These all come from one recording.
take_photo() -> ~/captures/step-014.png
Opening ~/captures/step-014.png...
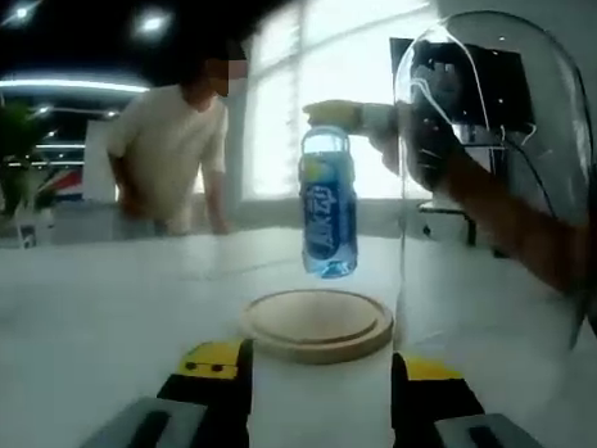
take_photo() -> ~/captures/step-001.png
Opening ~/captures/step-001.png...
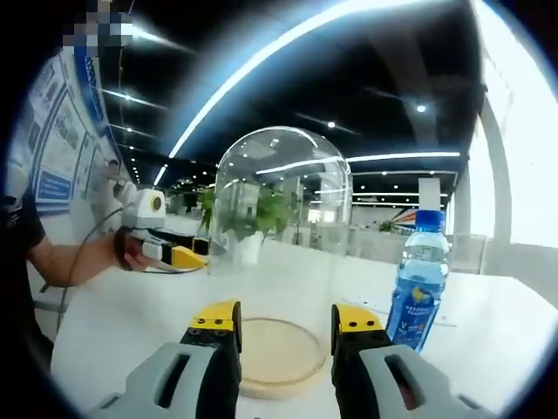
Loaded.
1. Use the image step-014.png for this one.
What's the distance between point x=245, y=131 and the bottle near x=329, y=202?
Approximately 2480mm
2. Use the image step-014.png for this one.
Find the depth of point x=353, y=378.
Approximately 187mm
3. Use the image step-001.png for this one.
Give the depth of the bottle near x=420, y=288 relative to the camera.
Approximately 149mm
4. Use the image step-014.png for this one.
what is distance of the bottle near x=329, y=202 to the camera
Approximately 282mm
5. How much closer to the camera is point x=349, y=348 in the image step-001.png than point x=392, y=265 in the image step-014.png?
535mm
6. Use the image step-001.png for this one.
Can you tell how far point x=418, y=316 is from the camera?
Approximately 143mm
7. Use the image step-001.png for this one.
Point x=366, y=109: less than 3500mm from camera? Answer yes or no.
Yes
